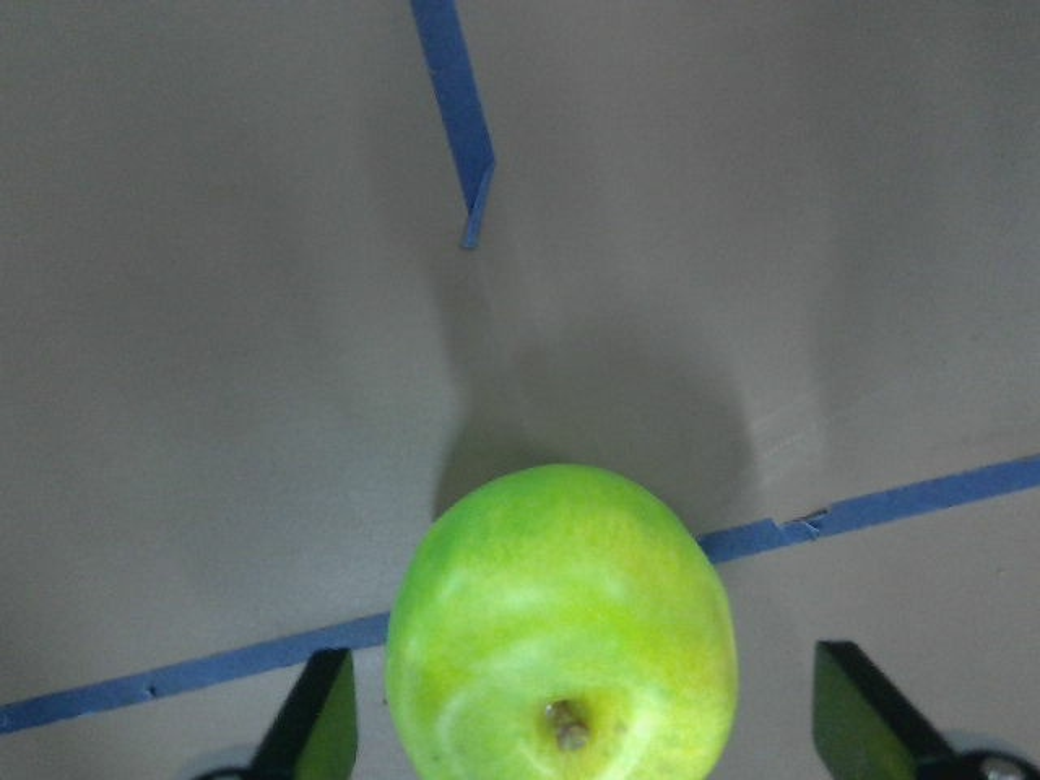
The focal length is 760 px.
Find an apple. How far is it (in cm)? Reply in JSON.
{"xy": [561, 634], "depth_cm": 14.9}
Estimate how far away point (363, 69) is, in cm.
17.7
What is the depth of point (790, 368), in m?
0.197
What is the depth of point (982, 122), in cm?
18.0
